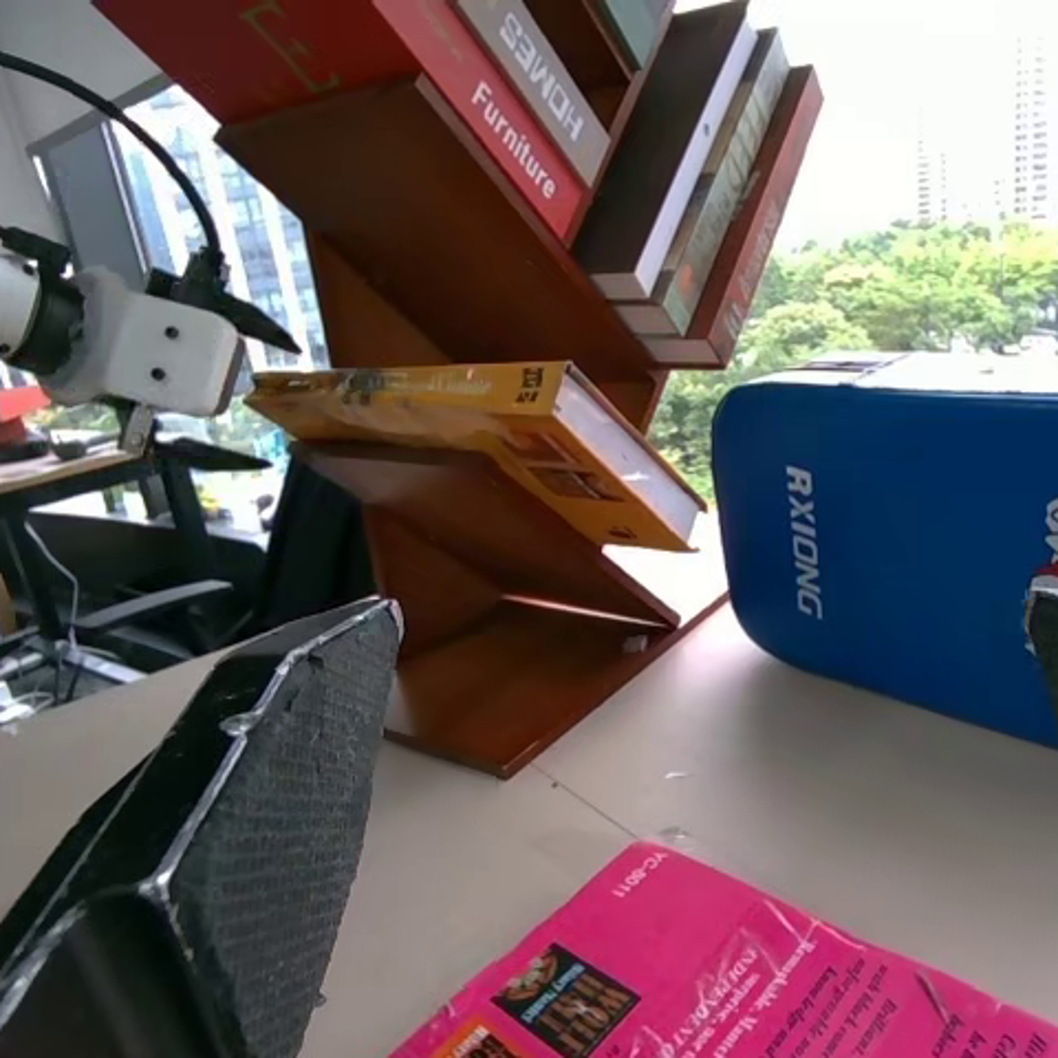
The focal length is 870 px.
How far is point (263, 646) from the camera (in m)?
0.08
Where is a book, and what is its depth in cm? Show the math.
Position in the image: (693, 78)
Endpoints: (627, 129), (704, 161)
Span in pixels = sqrt((704 - 627)**2 + (161 - 129)**2) = 83 px
True span ~ 5.2 cm
Distance from the camera = focal length * true span / span in pixels = 870 * 5.2 / 83 = 54.5 cm
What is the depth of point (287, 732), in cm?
7.2
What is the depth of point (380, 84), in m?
0.38
